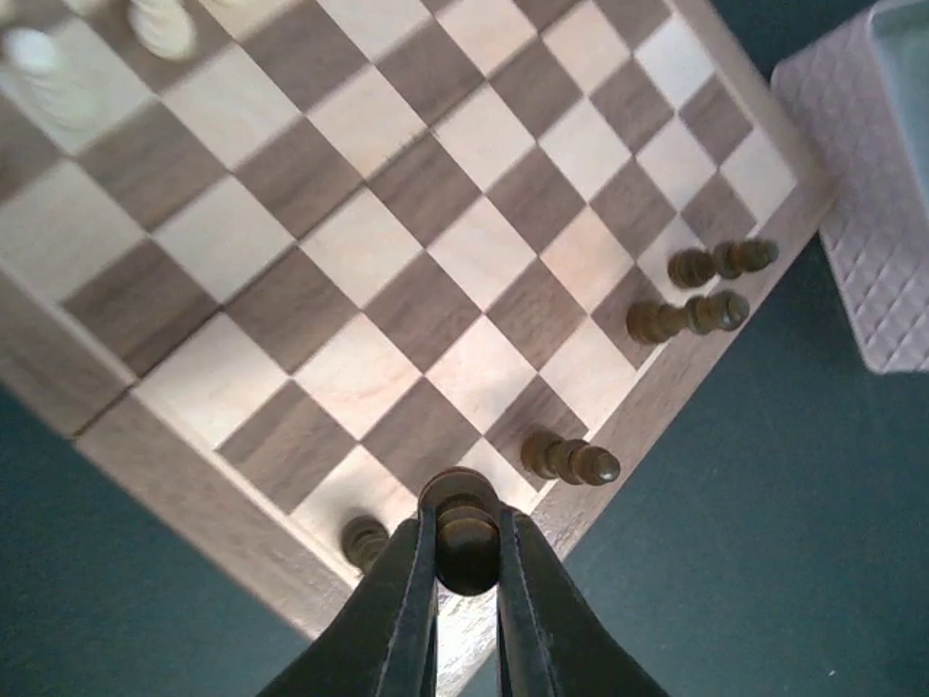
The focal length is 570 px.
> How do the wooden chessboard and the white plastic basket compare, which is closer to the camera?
Pretty sure it's the wooden chessboard.
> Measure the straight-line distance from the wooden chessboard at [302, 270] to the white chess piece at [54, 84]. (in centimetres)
About 7.7 centimetres, straight-line.
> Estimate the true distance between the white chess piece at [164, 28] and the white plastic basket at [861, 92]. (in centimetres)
Just about 27.7 centimetres.
